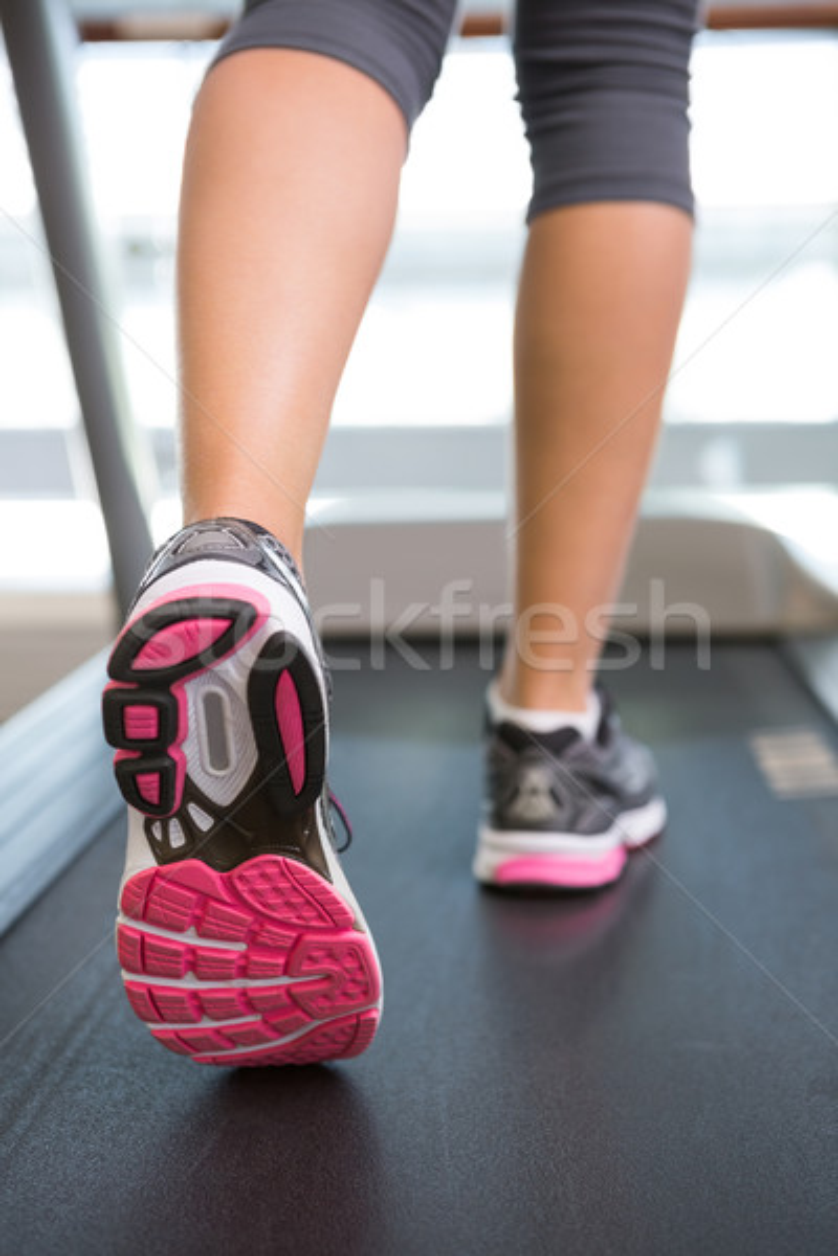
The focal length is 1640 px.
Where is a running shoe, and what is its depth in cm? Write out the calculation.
Location: (233, 813)
Opposite edges: (200, 524), (262, 1064)
Span in pixels = √((262 − 200)² + (1064 − 524)²) = 544 px
Physical span ≈ 23.0 cm
Depth = focal length × physical span / span in pixels = 1640 × 23.0 / 544 = 69.3 cm
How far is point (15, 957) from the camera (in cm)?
90.6
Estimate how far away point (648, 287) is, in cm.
88.7
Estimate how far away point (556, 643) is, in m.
0.96
